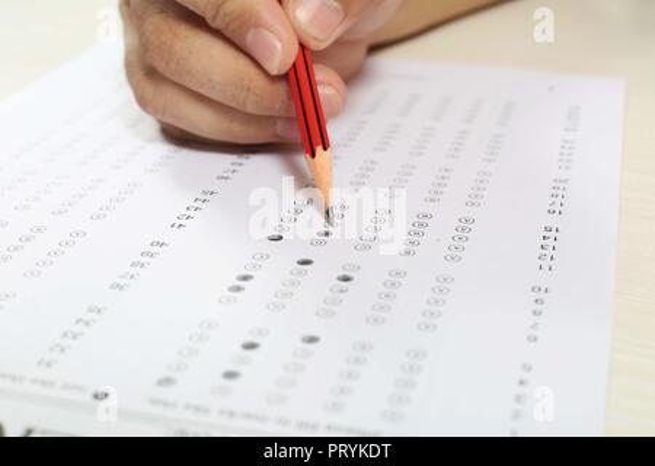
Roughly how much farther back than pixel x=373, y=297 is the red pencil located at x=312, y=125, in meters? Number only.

0.047

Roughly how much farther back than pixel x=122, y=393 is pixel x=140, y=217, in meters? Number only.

0.057

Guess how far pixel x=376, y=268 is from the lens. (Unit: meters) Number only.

0.285

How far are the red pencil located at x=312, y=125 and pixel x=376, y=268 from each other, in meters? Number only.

0.055

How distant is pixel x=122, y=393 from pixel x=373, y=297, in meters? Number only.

0.063

